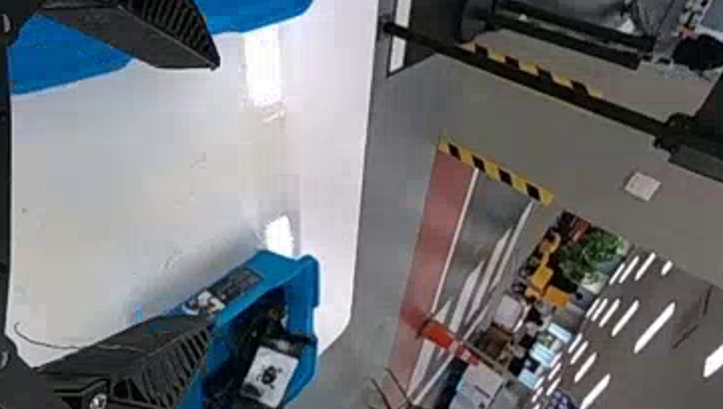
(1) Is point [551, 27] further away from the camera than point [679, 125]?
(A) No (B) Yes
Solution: B
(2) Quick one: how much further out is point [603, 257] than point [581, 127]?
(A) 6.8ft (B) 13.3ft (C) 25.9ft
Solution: C
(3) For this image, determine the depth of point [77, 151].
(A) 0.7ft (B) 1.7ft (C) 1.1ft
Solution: C
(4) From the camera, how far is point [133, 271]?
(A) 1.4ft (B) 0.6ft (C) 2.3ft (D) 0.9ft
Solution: A
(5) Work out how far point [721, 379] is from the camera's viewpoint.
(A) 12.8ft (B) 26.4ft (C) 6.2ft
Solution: A
